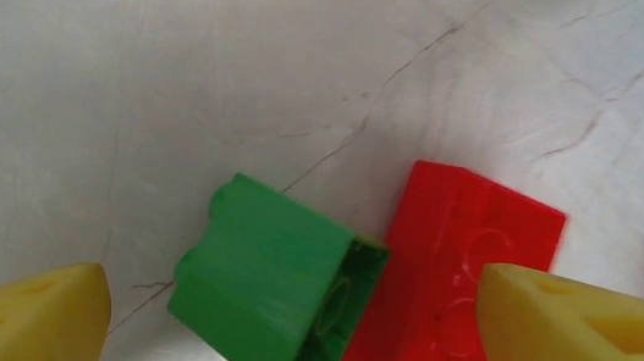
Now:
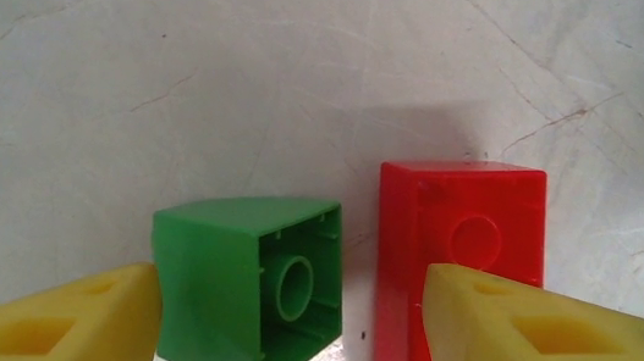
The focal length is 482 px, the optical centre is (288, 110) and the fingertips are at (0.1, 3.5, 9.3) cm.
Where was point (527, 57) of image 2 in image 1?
out of view
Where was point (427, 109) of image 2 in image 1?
[292, 61]
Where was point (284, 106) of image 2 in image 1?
[132, 93]
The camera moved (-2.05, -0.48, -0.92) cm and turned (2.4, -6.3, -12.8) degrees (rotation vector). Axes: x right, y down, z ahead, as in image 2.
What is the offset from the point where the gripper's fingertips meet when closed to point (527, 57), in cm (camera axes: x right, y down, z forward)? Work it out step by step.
Same point in image 1: out of view, so can't triangulate
Depth ≈ 12.9 cm
Right of the camera = (x - centre x) * depth / focal length = (527 - 288) * 12.9 / 482 = 6.4 cm
Down from the camera = (y - centre y) * depth / focal length = (57 - 110) * 12.9 / 482 = -1.4 cm
From the fingertips = (right, down, depth) - fingertips = (6.4, -1.4, 12.9) - (0.1, 3.5, 9.3) = (6.3, -4.9, 3.6) cm
Would closing now pinch that exact spot? no
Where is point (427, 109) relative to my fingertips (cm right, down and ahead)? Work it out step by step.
Same point in image 1: (292, 61)
Lens distortion: small
Corrected for the turn = (292, 61) rotated by (-2.4, 6.3, 12.8) degrees = (353, 89)
Shift in x = 353 - 427 = -74 px
Pixels from centre = 353 - 288 = 65 px
Depth = (focal length * move right - pixels from centre * move ahead) / shift = (482 * (-2.05) - 65 * (-0.92)) / (-74) = (-988.1 - (-59.8)) / (-74) = -928.3 / (-74) = 12.5 cm
Right of the camera = (x - centre x) * depth / focal length = (427 - 288) * 12.5 / 482 = 3.6 cm
Down from the camera = (y - centre y) * depth / focal length = (109 - 110) * 12.5 / 482 = 0.0 cm
From the fingertips = (right, down, depth) - fingertips = (3.6, 0.0, 12.5) - (0.1, 3.5, 9.3) = (3.5, -3.5, 3.2) cm
Would closing now pinch that exact spot? no
